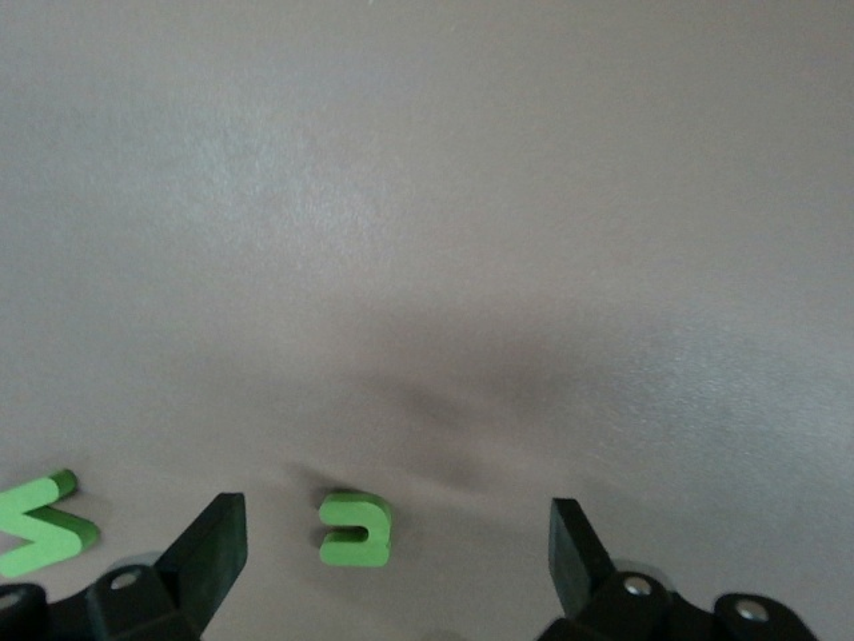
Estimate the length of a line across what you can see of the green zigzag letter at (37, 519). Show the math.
Actual span ≈ 3.0 cm
Endpoints: (24, 483), (53, 562)
Apparent span = √((53 - 24)² + (562 - 483)²) = 84 px
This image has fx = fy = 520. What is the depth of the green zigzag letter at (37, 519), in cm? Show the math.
Distance = focal length · actual span / apparent span = 520 · 3.0 / 84 = 18.6 cm
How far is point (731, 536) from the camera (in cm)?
18.3
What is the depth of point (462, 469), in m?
0.183
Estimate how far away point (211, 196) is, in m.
0.175
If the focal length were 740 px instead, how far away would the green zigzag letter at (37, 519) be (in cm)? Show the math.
Distance = focal length · actual span / apparent span = 740 · 3.0 / 84 = 26.4 cm
